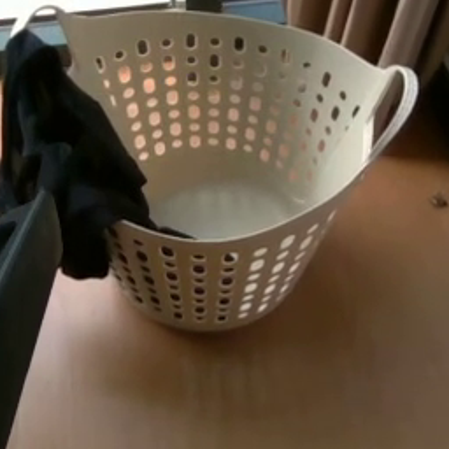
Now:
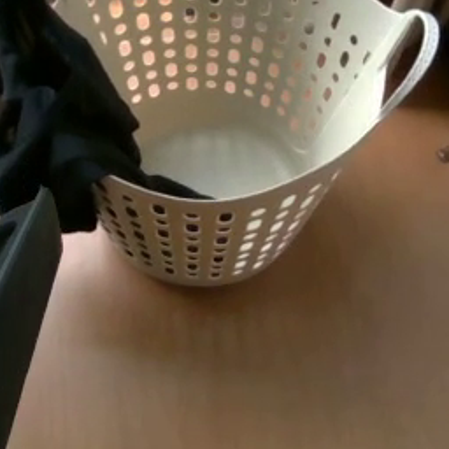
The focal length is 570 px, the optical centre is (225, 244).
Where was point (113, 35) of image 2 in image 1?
[122, 99]
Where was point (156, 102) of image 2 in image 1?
[162, 160]
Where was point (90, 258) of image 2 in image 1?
[101, 306]
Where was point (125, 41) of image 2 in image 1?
[133, 103]
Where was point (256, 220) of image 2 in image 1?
[259, 260]
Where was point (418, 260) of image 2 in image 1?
[418, 302]
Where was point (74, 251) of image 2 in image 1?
[85, 298]
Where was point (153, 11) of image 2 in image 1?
[158, 76]
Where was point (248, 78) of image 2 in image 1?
[247, 134]
